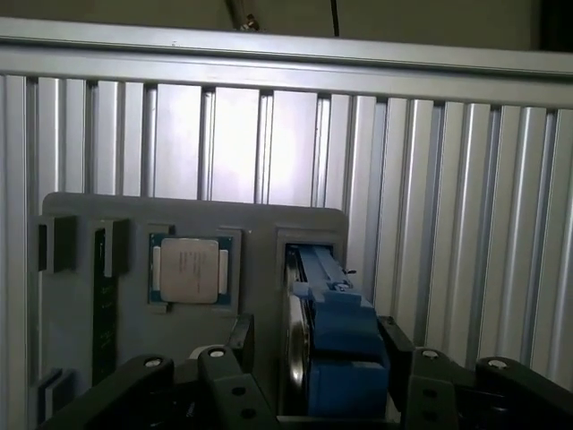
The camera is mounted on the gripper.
- What's the silver CPU chip's width? (Unit: mm) Leave out the unit.
= 37
- What's the depth to the silver CPU chip? (Unit: mm) Leave out the unit.
= 222
